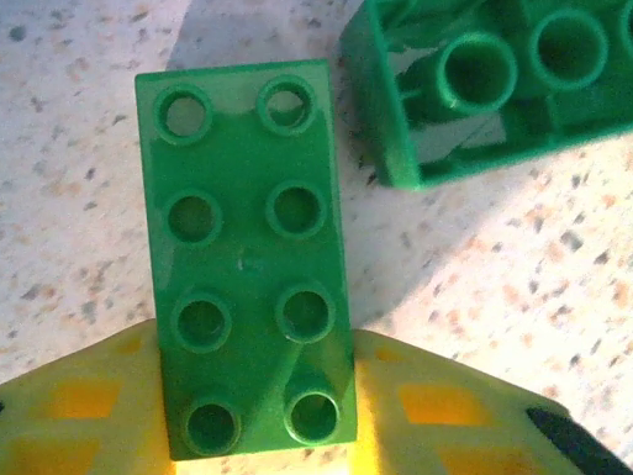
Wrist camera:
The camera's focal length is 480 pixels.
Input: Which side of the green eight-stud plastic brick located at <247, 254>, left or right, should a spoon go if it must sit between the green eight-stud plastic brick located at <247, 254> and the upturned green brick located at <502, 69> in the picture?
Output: right
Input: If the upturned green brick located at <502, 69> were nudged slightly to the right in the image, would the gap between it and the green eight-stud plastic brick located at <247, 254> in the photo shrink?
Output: no
